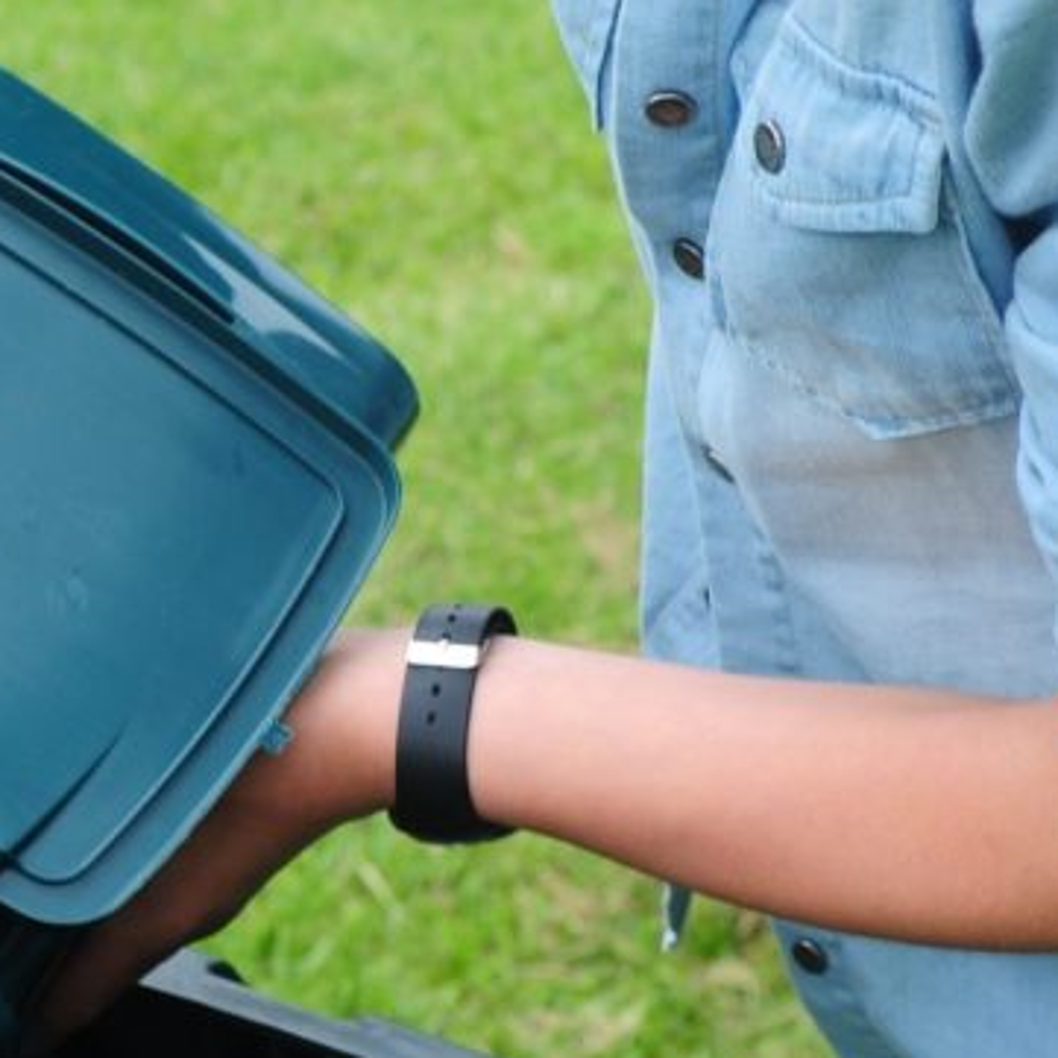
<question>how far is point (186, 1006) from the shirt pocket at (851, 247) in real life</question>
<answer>0.36m</answer>
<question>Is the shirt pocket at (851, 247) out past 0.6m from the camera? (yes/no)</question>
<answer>yes</answer>
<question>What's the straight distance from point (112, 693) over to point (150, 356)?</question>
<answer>0.11m</answer>
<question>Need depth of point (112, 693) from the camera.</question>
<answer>1.22m</answer>
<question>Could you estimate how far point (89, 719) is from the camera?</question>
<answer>1.22m</answer>
